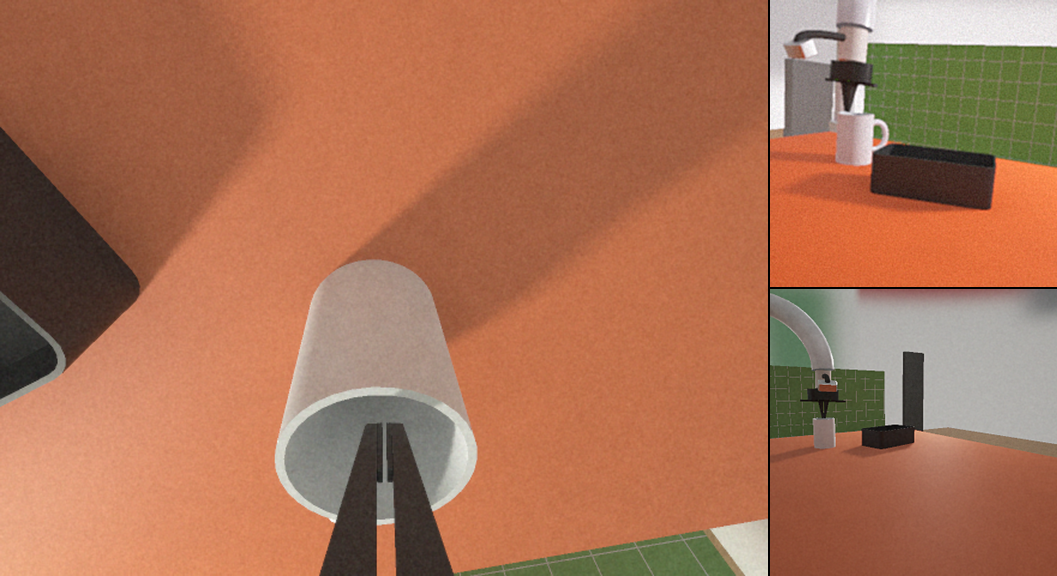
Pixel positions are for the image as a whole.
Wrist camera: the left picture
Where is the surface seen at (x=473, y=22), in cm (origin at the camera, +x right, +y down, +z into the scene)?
(3.4, -10.0, 15.0)

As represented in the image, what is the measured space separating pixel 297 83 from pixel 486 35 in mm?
75

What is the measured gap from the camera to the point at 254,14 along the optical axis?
0.146 metres

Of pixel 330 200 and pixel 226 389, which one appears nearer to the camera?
pixel 330 200

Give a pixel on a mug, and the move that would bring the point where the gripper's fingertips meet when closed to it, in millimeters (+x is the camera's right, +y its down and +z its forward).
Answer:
[366,356], offset (-6, -20, 9)

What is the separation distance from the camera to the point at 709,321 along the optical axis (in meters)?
0.220

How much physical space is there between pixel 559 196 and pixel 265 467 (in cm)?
23.7

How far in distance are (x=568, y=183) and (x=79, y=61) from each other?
204 millimetres

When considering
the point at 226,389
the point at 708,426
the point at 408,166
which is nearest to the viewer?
the point at 408,166

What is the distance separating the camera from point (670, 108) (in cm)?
16.7

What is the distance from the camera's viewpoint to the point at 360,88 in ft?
0.521

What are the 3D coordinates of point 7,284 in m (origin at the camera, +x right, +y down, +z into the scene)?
(-0.129, -0.001, 0.137)

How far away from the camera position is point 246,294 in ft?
0.658

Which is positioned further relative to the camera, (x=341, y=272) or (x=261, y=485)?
(x=261, y=485)

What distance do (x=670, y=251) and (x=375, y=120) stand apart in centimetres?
15.8

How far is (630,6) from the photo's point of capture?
0.491ft

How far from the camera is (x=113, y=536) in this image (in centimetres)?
28.9

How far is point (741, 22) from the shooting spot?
153mm
